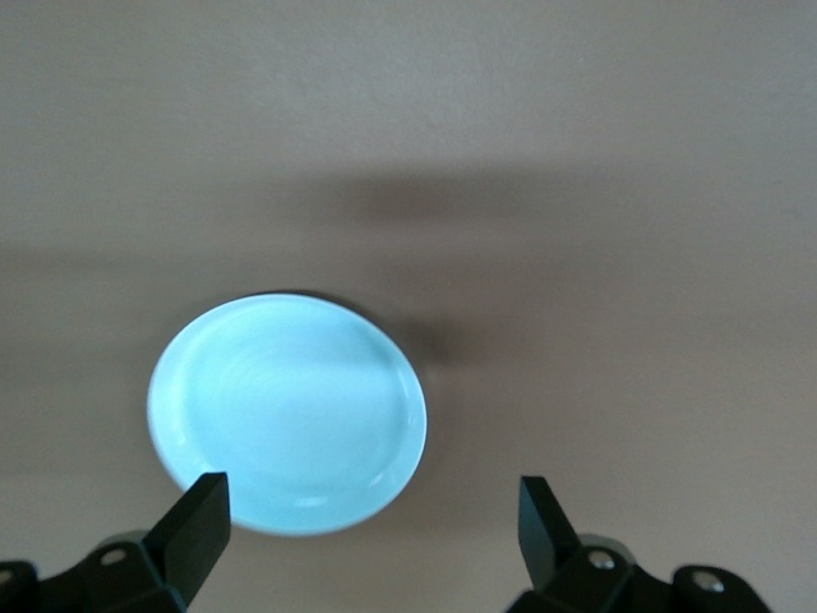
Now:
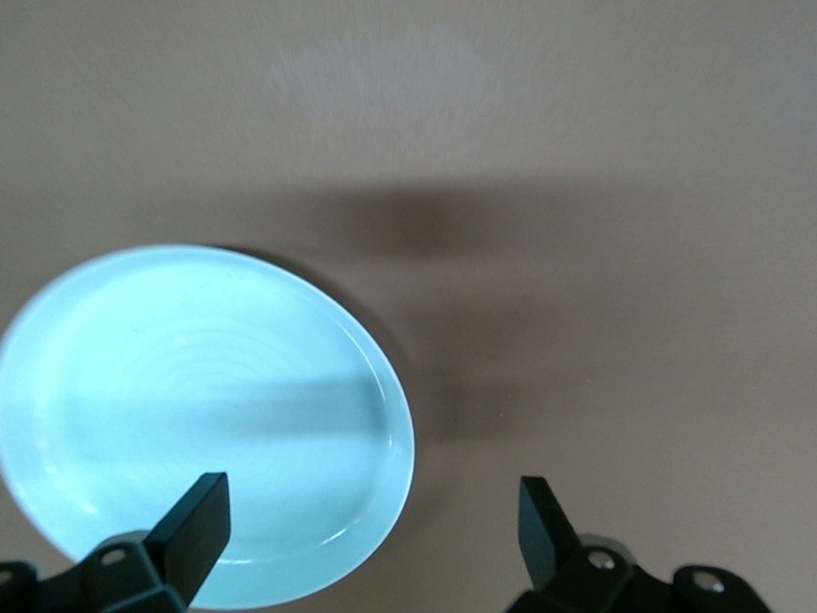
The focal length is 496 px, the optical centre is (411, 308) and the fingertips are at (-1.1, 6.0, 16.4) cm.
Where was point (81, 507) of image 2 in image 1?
[200, 465]
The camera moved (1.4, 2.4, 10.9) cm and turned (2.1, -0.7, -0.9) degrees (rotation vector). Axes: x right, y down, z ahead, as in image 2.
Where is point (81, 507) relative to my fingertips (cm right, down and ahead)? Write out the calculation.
Match in image 1: (200, 465)
Lens distortion: small
Corrected for the turn = (200, 465) rotated by (-2.1, 0.7, 0.9) degrees = (202, 481)
Parallax in x = 202 − 81 = 121 px
Pixels from centre = 202 − 411 = -209 px
Depth = (focal length × move right − pixels from centre × move ahead) ÷ parallax = (496 × 1.4 − (-209) × 10.9) ÷ 121 = (694.4 − (-2278.1)) ÷ 121 = 2972.5 ÷ 121 = 24.6 cm
Right of the camera ≈ -16.7 cm
Down from the camera ≈ 10.0 cm
From the fingertips = (right, down, depth) − fingertips = (-16.7, 10.0, 24.6) − (-1.1, 6.0, 16.4) = (-15.6, 4.0, 8.2) cm
Between the fingers? no
